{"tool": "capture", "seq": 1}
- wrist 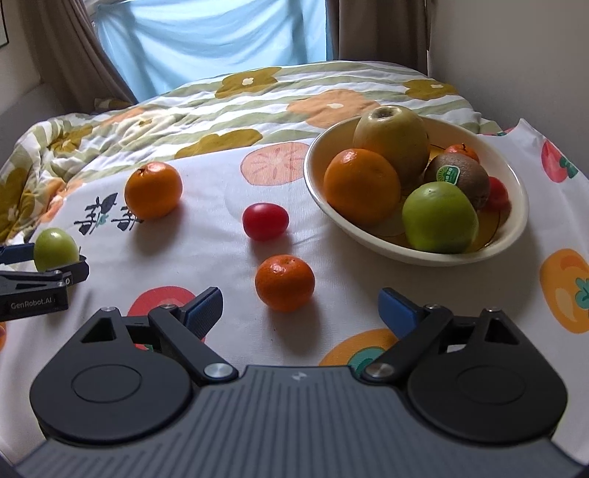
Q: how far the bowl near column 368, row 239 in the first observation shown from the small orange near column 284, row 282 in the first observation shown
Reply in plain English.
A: I'd say 5.6 centimeters.
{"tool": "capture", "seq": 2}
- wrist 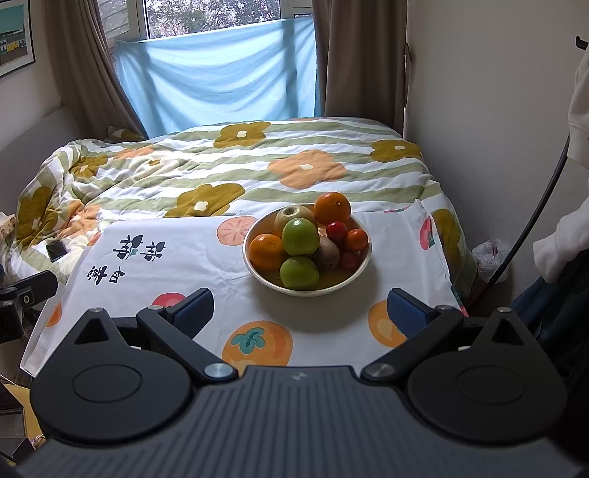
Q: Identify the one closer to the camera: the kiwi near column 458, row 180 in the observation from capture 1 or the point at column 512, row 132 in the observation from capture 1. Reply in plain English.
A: The nearer one is the kiwi near column 458, row 180 in the observation from capture 1.
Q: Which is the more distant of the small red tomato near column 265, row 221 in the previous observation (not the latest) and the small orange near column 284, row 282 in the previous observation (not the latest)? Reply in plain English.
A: Probably the small red tomato.
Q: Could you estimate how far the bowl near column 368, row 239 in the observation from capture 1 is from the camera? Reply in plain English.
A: Its depth is about 16.2 centimeters.
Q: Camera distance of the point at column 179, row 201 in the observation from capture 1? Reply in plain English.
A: Close to 26.5 centimeters.
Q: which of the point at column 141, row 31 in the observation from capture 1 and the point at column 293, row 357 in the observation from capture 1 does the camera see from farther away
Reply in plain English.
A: It's the point at column 141, row 31 in the observation from capture 1.
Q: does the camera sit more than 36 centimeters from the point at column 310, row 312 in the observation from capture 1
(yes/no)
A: No
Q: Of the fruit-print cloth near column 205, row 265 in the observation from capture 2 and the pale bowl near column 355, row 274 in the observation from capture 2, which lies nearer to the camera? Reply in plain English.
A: Should be the pale bowl.
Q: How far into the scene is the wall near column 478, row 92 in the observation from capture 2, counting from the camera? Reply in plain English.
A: It's about 74.4 centimeters away.
